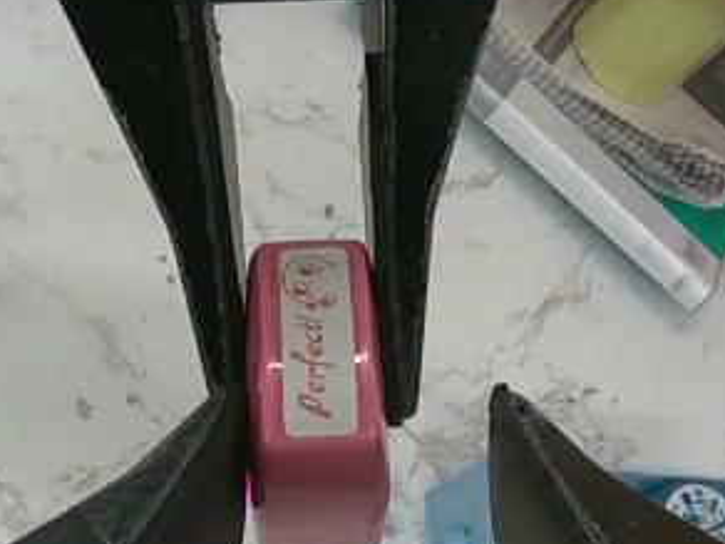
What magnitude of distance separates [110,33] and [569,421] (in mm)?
516

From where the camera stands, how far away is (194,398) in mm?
508

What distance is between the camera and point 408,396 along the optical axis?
0.16 metres

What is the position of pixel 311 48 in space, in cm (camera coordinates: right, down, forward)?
(-3.3, -14.5, 63.3)

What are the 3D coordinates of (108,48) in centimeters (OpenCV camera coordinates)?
(-3.3, -2.9, 12.5)

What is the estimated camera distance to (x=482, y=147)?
0.66 meters

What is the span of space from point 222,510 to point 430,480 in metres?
0.44

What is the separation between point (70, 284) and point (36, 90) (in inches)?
4.58

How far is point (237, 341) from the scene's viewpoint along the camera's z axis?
0.15 metres

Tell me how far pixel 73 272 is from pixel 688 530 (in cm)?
45.5

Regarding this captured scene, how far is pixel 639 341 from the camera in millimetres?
648

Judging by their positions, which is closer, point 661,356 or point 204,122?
point 204,122

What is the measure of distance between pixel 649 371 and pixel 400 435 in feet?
0.64

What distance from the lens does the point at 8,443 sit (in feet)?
1.51

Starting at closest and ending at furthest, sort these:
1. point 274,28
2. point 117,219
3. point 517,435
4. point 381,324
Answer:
1. point 517,435
2. point 381,324
3. point 117,219
4. point 274,28

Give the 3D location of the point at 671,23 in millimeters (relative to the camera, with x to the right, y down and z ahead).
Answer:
(195, -157, 610)

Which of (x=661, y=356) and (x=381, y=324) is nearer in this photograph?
(x=381, y=324)

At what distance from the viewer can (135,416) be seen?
1.611 feet

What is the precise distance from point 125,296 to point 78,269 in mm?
28

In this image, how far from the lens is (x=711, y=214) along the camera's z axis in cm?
68.0

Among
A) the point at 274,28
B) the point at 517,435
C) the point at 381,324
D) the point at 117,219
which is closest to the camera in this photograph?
the point at 517,435

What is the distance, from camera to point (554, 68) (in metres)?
0.65

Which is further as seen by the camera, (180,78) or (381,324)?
(381,324)
